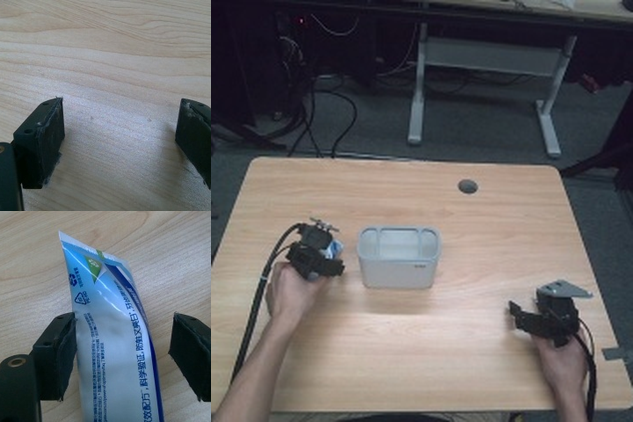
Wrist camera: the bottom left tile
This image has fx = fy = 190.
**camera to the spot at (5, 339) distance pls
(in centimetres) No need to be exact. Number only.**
14

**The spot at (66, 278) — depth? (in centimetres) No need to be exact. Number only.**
14

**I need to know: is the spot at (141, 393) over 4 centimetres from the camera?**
yes

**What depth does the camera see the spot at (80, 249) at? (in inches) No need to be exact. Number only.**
4

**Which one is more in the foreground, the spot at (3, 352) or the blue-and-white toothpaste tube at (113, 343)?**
blue-and-white toothpaste tube at (113, 343)

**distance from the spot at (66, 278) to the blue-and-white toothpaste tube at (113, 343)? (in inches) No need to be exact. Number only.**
3

